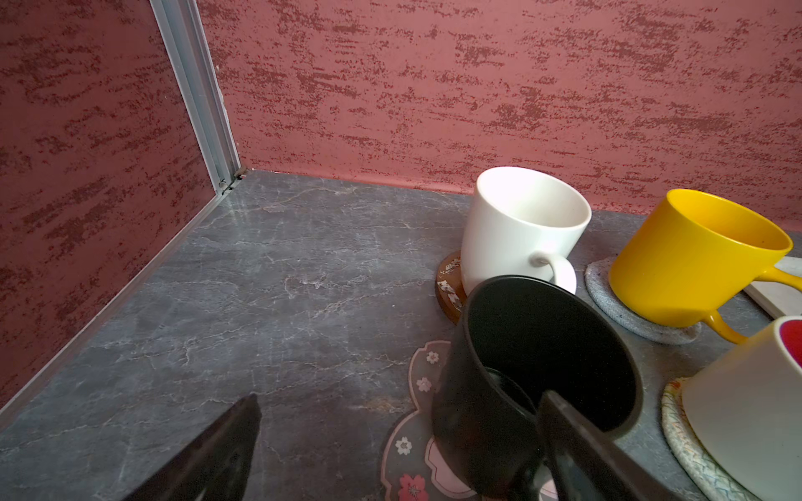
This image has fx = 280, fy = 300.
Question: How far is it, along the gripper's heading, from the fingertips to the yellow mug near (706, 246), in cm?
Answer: 13.0 cm

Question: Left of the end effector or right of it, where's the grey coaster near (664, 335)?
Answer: right

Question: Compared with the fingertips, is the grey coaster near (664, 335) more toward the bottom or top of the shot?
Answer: top

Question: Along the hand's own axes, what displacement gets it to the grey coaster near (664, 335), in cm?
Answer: right by 25.3 cm, down by 9.9 cm and forward by 13.8 cm

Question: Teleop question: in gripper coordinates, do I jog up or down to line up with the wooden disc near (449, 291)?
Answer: down

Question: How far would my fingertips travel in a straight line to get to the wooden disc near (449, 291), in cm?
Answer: 18.5 cm

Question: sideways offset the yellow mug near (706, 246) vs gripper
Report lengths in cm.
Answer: right by 23.9 cm

